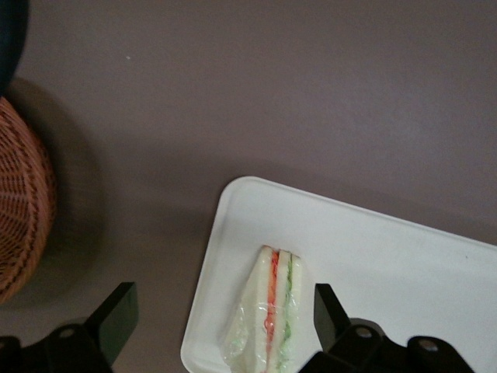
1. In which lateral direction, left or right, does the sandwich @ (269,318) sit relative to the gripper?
The sandwich @ (269,318) lies to the gripper's right.
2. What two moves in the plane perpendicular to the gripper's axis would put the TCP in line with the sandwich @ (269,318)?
Aligning the claw with the sandwich @ (269,318) in gripper coordinates takes 0.032 meters to the right and 0.106 meters down.
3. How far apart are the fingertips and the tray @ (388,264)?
The Euclidean distance from the gripper fingertips to the tray @ (388,264) is 0.247 meters.
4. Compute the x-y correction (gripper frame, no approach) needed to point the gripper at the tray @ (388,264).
The sideways and vertical offset from the gripper's axis to the tray @ (388,264) is 0.170 meters to the right and 0.061 meters down.
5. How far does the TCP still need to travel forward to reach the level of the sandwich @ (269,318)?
Depth-wise, along the approach, the sandwich @ (269,318) lies in front of the fingers by 0.136 meters.
